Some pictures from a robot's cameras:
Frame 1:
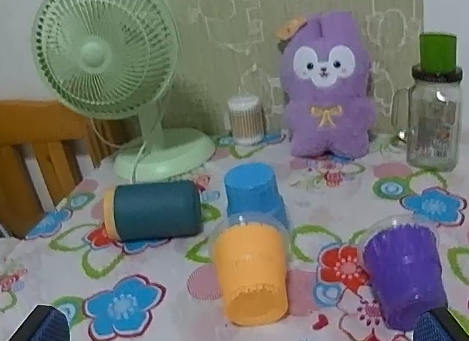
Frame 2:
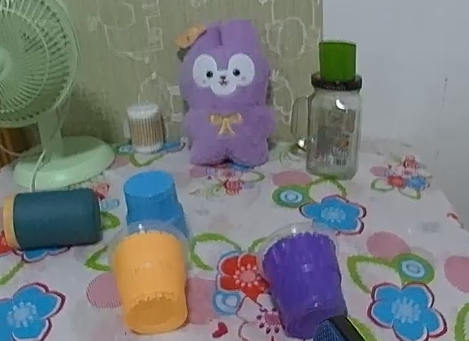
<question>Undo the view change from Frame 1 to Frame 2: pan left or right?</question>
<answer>left</answer>
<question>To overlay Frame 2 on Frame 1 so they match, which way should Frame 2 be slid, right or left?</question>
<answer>right</answer>
